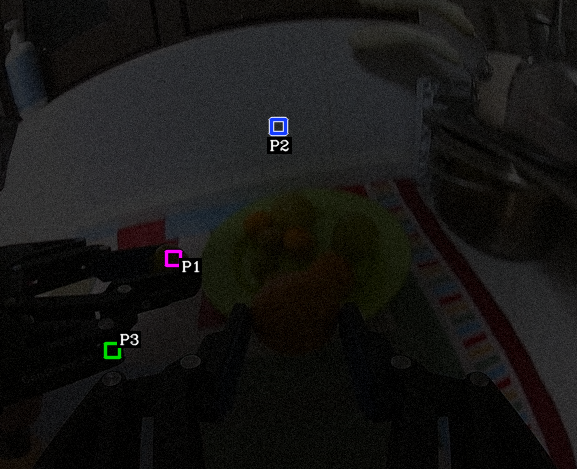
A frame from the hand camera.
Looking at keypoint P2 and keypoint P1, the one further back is keypoint P2.
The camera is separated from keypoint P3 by 7.9 centimeters.
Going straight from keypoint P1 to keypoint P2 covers 25.5 centimeters.
